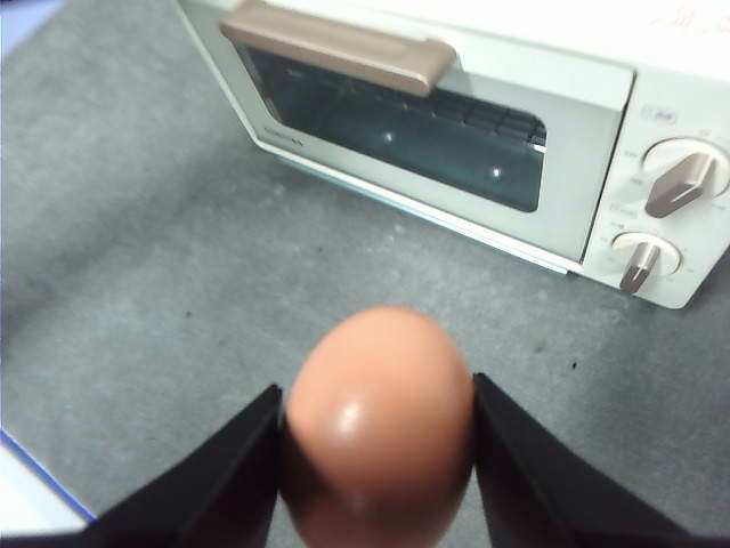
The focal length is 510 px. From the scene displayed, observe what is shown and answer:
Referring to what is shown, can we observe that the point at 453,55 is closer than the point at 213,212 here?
Yes

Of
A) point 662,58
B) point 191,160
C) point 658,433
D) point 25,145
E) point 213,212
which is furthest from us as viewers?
point 25,145

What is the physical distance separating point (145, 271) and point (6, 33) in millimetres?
504

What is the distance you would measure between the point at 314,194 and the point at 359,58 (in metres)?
0.224

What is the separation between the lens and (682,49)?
0.197 meters

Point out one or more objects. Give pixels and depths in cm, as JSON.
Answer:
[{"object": "oven", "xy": [569, 126], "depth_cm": 24.9}, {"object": "reddish-brown egg", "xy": [382, 433], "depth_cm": 9.3}]

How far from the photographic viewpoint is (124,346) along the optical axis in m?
0.432

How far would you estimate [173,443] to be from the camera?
383mm

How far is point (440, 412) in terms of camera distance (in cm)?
9.8

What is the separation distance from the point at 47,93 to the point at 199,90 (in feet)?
0.695

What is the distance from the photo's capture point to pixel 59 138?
0.580m

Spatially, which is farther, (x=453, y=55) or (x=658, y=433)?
(x=658, y=433)

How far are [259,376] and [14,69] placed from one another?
22.93 inches

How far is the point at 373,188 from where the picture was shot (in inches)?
16.41

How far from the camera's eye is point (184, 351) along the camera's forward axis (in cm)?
41.8

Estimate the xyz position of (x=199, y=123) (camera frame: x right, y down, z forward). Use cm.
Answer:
(-18.5, -15.7, 54.6)

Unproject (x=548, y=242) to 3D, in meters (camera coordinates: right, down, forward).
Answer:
(0.117, -0.020, 0.346)

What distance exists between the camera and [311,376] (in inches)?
4.24
